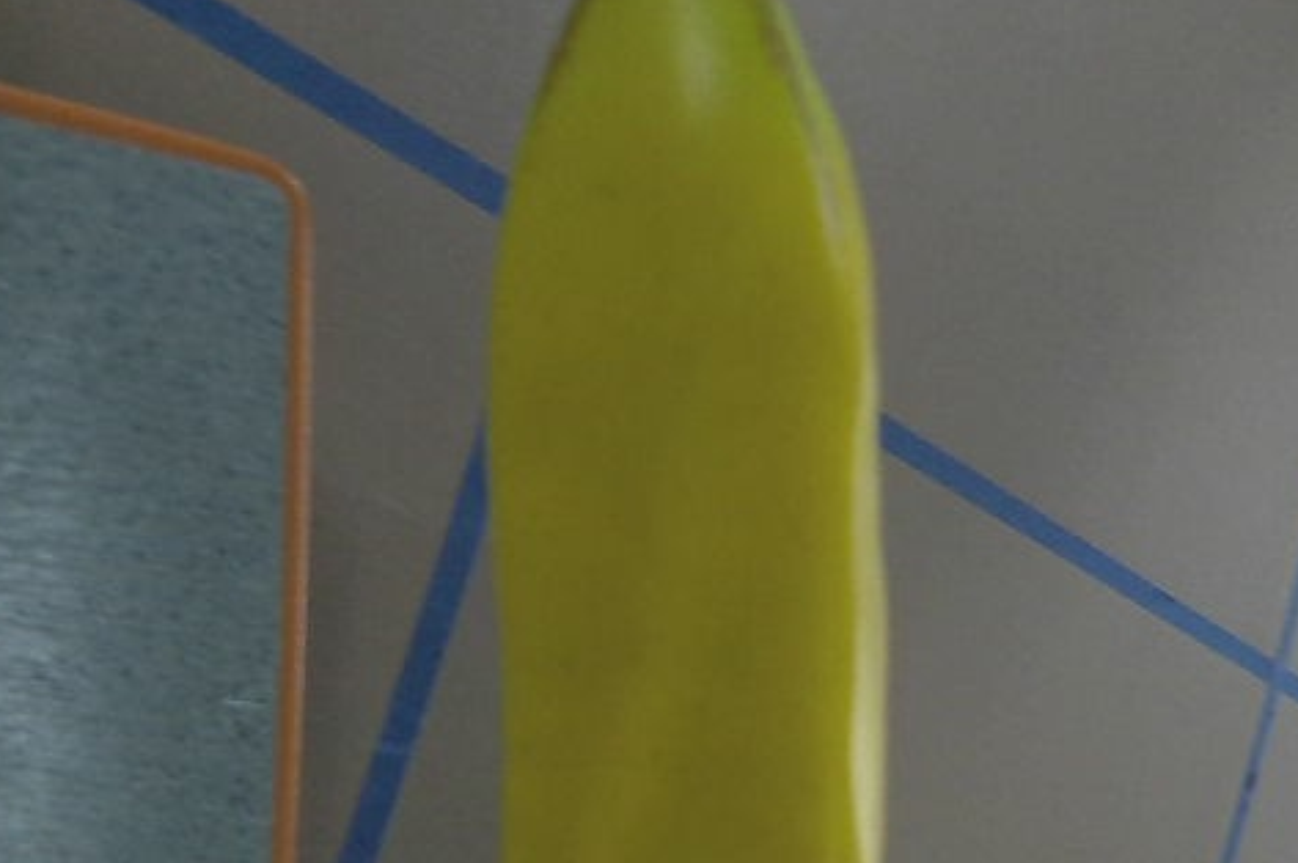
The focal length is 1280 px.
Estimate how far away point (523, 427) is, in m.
0.119
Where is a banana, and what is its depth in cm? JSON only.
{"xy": [680, 369], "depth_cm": 11.4}
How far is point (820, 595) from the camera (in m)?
0.121
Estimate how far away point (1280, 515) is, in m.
0.542
